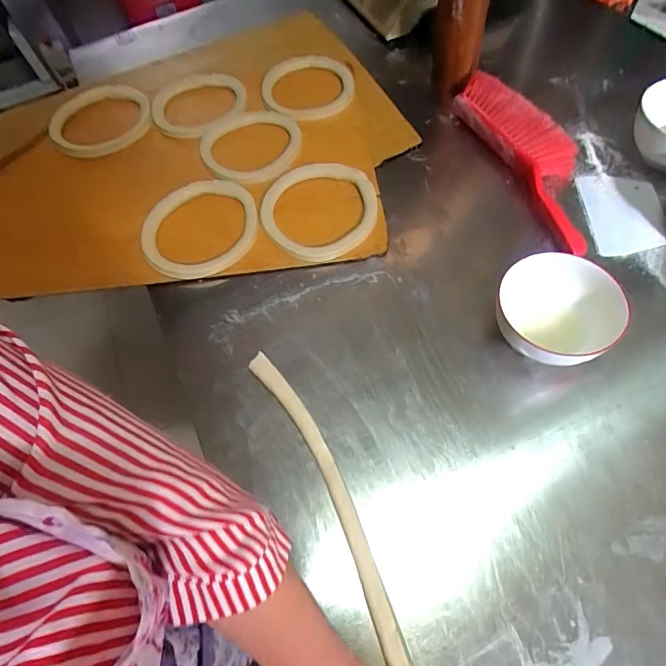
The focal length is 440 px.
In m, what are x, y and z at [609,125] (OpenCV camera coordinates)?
(0.505, -0.379, 0.801)

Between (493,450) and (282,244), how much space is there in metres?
0.409

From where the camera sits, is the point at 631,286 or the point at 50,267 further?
the point at 50,267

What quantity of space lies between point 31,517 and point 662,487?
1.837 feet

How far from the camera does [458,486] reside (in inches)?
19.14

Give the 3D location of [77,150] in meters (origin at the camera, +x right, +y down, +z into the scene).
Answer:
(-0.480, -0.343, 0.825)

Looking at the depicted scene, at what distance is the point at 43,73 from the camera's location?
5.699 ft

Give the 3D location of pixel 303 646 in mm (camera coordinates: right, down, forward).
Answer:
(-21, 221, 310)

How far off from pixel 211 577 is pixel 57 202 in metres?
0.774

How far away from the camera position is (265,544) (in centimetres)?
29.5

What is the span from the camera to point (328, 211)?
69.5 cm

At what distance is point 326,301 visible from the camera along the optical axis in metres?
0.622

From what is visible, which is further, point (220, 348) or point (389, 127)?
point (389, 127)

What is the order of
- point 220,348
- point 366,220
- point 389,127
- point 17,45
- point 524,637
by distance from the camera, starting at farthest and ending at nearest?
point 17,45
point 389,127
point 366,220
point 220,348
point 524,637

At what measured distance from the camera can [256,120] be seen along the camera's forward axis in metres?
0.788

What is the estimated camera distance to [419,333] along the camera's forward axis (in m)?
0.584

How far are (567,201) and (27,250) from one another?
3.101ft

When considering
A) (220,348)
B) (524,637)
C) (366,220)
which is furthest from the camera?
(366,220)

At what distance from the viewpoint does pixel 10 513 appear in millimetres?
172

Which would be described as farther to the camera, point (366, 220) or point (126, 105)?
point (126, 105)

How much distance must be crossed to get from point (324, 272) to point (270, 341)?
130 millimetres

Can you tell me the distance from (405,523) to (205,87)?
35.17 inches

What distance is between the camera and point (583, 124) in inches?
30.30
